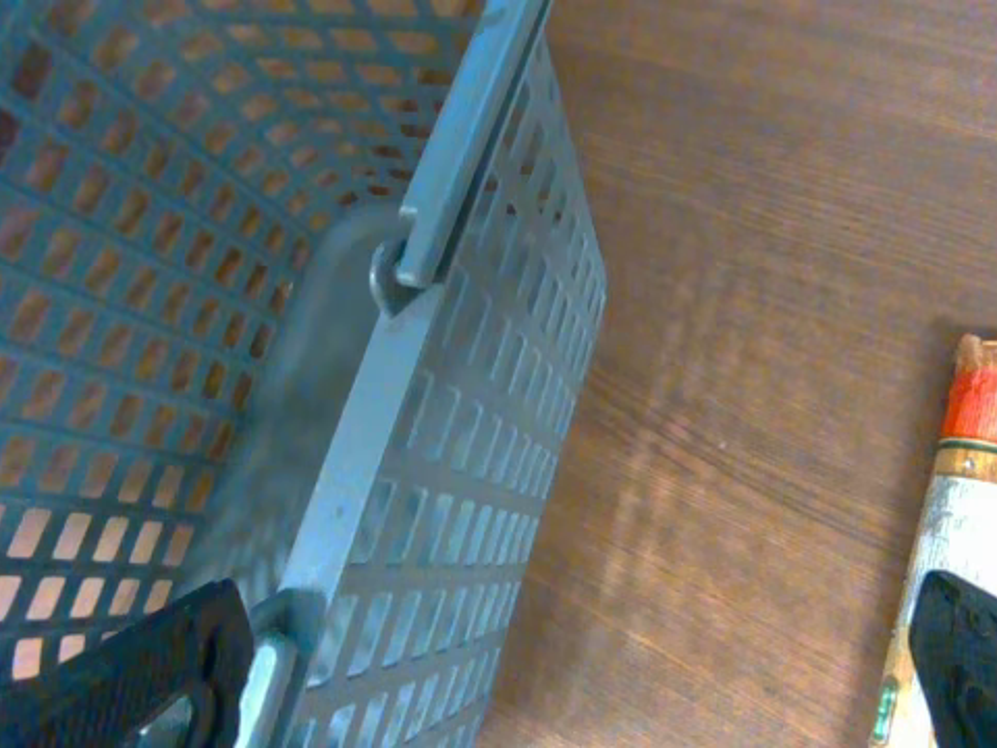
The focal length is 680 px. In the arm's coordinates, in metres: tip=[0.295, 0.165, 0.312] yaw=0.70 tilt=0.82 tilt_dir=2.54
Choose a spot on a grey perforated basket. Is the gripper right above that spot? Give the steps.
Grey perforated basket: at (262, 283)
Going straight down, the gripper lands at: (735, 608)
Error right in the picture ≈ -0.291 m
Error up in the picture ≈ 0.203 m
Picture right, in the arm's axes = (cos(yaw), sin(yaw)) = (cos(0.70), sin(0.70)) = (0.765, 0.644)
Picture up, in the arm's axes = (-sin(yaw), cos(yaw)) = (-0.644, 0.765)
Move = error right × picture right + error up × picture up = -0.291 × (0.765, 0.644) + 0.203 × (-0.644, 0.765) = (-0.353, -0.032) m
Target = tip + move = (0.295, 0.165) + (-0.353, -0.032) = (-0.058, 0.133) m
Distance to move = √((-0.353)² + (-0.032)²) = 0.354 m
Lined up (within 0.02 m)? 0.354 ≥ 0.02, so no
